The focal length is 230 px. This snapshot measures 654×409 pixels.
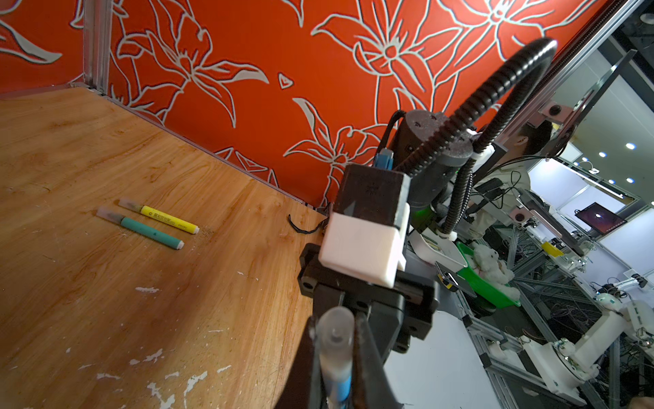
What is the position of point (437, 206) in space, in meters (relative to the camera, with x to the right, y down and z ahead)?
(0.116, 0.010, 0.253)

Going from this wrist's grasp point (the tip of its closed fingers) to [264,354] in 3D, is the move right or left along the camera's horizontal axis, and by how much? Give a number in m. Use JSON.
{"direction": "left", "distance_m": 0.107}

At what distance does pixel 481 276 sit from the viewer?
3.884 feet

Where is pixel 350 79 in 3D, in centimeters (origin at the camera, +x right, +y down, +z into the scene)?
(4.9, -29.2, 61.3)

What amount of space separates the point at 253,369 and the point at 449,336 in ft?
1.794

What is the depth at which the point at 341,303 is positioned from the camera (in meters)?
0.150

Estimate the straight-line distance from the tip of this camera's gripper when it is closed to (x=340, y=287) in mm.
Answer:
59

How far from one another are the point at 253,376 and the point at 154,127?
0.599 m

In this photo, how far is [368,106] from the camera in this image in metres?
0.646

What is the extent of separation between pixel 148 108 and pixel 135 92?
0.045m

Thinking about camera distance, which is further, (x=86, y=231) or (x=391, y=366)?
(x=391, y=366)

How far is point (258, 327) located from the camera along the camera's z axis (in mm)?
390

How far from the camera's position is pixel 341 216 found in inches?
3.93

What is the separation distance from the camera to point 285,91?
2.073ft

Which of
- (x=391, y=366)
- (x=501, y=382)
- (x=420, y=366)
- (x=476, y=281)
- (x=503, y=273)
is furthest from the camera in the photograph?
(x=503, y=273)

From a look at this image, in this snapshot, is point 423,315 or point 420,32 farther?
point 420,32

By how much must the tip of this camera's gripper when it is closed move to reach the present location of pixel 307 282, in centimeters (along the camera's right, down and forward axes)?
(-1.7, 0.6, 7.0)

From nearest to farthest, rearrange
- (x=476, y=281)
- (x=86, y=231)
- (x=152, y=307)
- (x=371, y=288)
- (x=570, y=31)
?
(x=371, y=288)
(x=152, y=307)
(x=86, y=231)
(x=570, y=31)
(x=476, y=281)

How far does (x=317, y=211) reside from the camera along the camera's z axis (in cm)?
78.4

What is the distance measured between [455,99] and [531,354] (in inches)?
31.89

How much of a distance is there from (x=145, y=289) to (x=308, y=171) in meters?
0.502

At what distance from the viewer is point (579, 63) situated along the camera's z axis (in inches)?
21.74

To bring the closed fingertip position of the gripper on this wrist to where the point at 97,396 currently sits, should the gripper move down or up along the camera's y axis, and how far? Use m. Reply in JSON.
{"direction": "down", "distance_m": 0.153}

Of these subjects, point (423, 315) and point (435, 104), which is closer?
point (423, 315)

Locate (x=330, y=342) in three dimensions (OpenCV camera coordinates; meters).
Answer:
(-0.001, 0.047, 0.079)

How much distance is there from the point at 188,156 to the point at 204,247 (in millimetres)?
272

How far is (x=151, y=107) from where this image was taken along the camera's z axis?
66.4 cm
